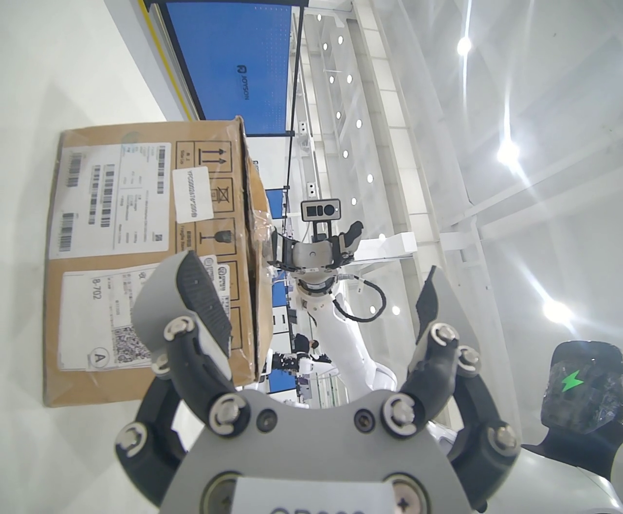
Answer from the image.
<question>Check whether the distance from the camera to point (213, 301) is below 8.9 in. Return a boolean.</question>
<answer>true</answer>
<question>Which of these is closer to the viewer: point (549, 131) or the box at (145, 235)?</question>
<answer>the box at (145, 235)</answer>
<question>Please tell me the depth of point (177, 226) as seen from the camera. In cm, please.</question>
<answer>17.6 cm</answer>
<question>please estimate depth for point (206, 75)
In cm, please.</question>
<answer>209.1 cm</answer>
